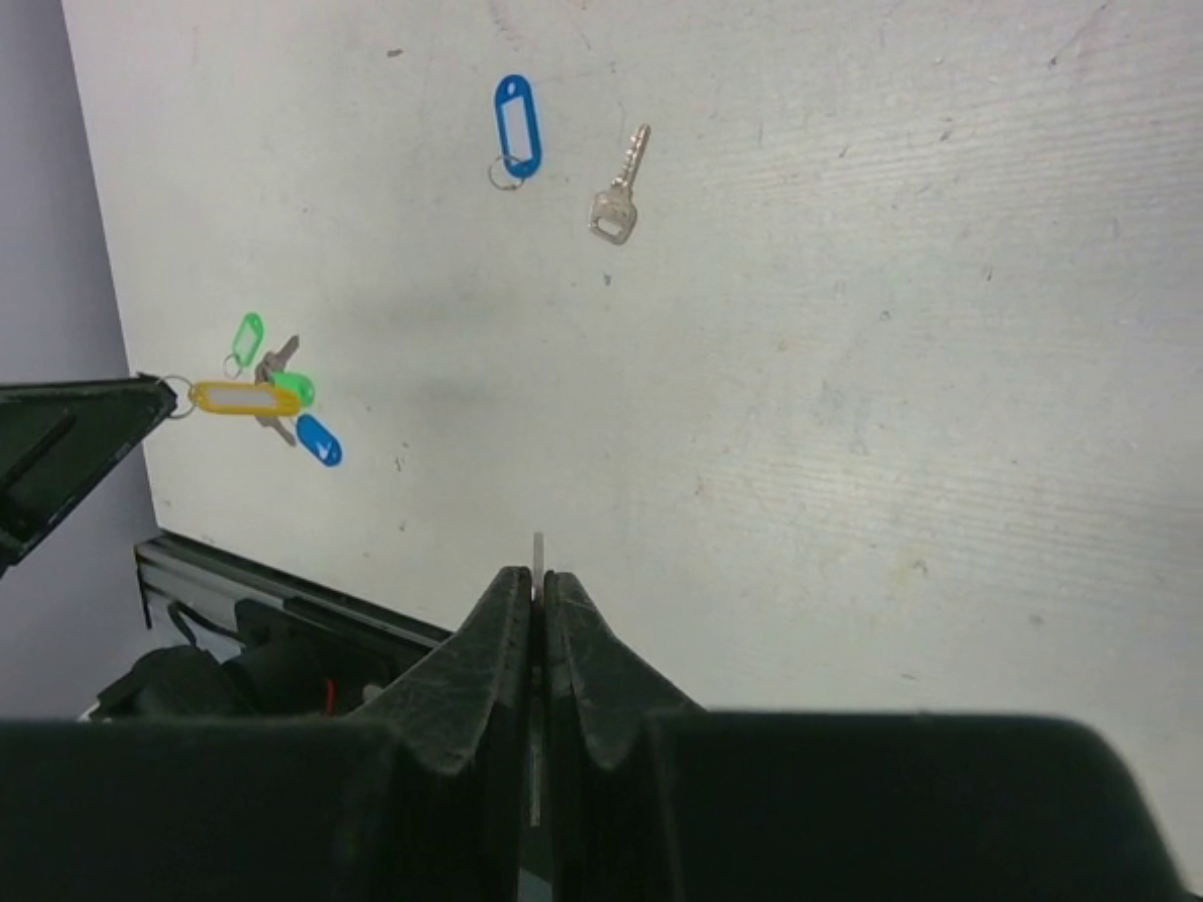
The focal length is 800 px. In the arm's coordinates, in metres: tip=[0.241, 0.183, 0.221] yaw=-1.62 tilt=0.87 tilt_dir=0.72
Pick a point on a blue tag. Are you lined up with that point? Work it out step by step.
Blue tag: at (512, 100)
Where the gripper would land, going straight down: (895, 410)
Error right in the picture ≈ -0.198 m
Error up in the picture ≈ 0.130 m
Picture right, in the arm's axes = (cos(yaw), sin(yaw)) = (cos(-1.62), sin(-1.62)) = (-0.049, -0.999)
Picture up, in the arm's axes = (-sin(yaw), cos(yaw)) = (0.999, -0.049)
Move = error right * picture right + error up * picture up = -0.198 * (-0.049, -0.999) + 0.130 * (0.999, -0.049) = (0.140, 0.191) m
Goal = tip + move = (0.241, 0.183) + (0.140, 0.191) = (0.381, 0.374) m
Distance to move = sqrt(0.140^2 + 0.191^2) = 0.237 m
Lined up (within 0.02 m)? 0.237 >= 0.02, so no
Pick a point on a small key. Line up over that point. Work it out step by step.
Small key: at (611, 221)
Where the gripper would land, going straight down: (895, 410)
Error right in the picture ≈ -0.137 m
Error up in the picture ≈ 0.072 m
Picture right, in the arm's axes = (cos(yaw), sin(yaw)) = (cos(-1.62), sin(-1.62)) = (-0.049, -0.999)
Picture up, in the arm's axes = (-sin(yaw), cos(yaw)) = (0.999, -0.049)
Move = error right * picture right + error up * picture up = -0.137 * (-0.049, -0.999) + 0.072 * (0.999, -0.049) = (0.079, 0.133) m
Goal = tip + move = (0.241, 0.183) + (0.079, 0.133) = (0.320, 0.316) m
Distance to move = sqrt(0.079^2 + 0.133^2) = 0.155 m
Lined up before moving (within 0.02 m)? 0.155 >= 0.02, so no
